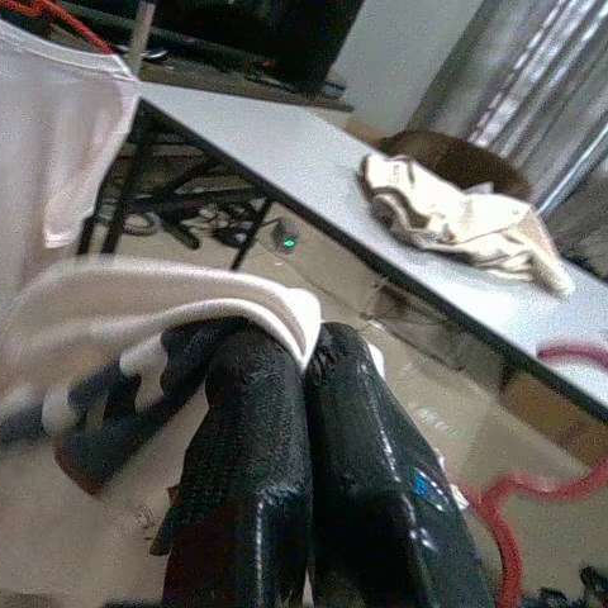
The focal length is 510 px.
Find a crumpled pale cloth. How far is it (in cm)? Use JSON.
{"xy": [459, 215], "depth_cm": 80.7}
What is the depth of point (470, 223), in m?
0.79
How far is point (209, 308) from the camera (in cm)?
9.5
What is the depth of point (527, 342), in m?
0.66
